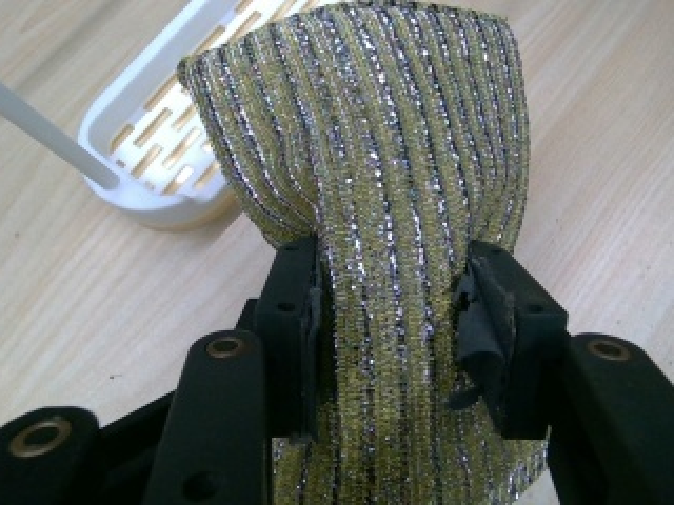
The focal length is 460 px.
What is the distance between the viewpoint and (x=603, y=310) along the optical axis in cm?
18.3

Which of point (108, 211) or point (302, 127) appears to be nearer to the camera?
point (302, 127)

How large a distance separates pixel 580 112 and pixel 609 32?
0.158 feet

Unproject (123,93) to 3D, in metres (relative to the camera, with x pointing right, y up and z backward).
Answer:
(-0.090, 0.067, -0.194)

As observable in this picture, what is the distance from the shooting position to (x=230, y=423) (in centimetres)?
5.5

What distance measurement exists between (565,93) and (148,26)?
0.205 meters

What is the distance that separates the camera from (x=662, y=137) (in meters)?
0.199

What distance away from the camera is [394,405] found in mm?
87

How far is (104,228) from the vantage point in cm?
20.5

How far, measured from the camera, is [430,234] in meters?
0.092

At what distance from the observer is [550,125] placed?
203 mm

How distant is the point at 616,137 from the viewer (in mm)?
200

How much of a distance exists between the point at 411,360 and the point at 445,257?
0.022m

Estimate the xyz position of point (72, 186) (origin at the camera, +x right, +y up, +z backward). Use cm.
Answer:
(-12.1, 3.0, -21.1)

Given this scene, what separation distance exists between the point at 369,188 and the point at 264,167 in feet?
0.076

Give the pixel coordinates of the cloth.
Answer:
(378, 167)

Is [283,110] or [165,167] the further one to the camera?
[165,167]

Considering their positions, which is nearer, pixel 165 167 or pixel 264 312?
pixel 264 312
